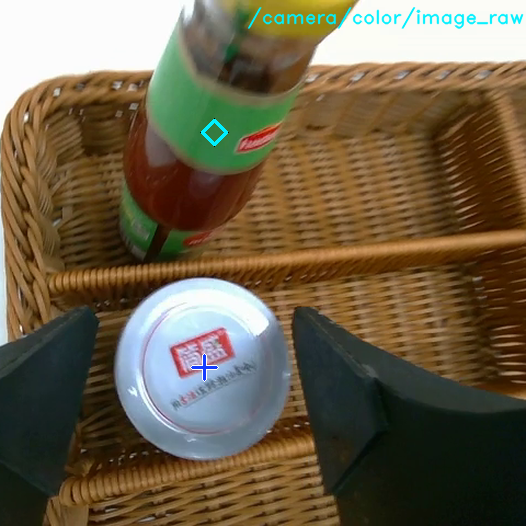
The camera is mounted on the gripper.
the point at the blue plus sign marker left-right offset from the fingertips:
4 mm right
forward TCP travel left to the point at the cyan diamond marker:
17 mm
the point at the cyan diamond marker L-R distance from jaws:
7 mm right
